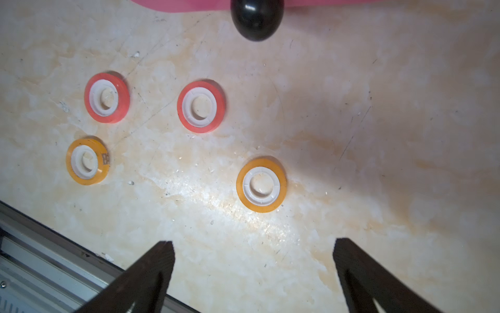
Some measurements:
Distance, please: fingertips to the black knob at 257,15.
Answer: roughly 4.7 in
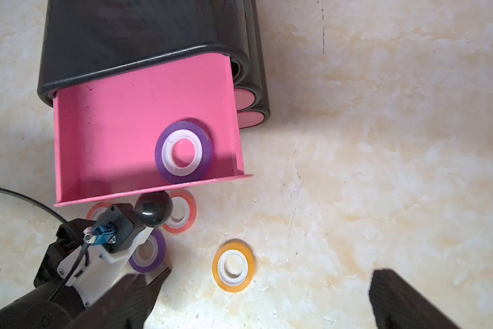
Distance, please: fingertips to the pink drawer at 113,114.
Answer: roughly 9.2 in
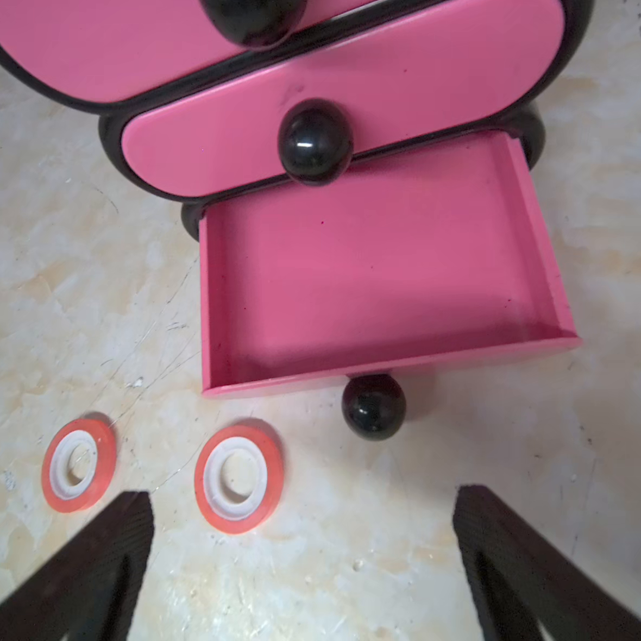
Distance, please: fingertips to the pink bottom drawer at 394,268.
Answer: roughly 5.8 in
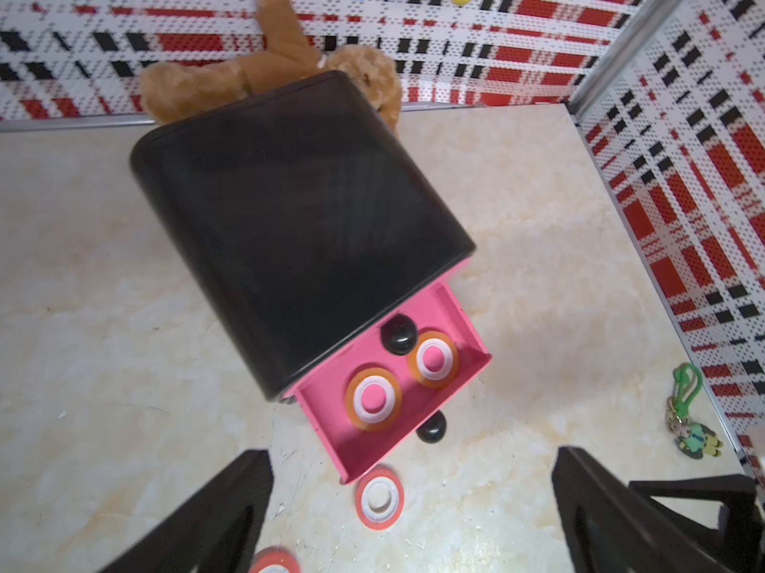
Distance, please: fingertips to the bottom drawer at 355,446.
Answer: roughly 8.3 in
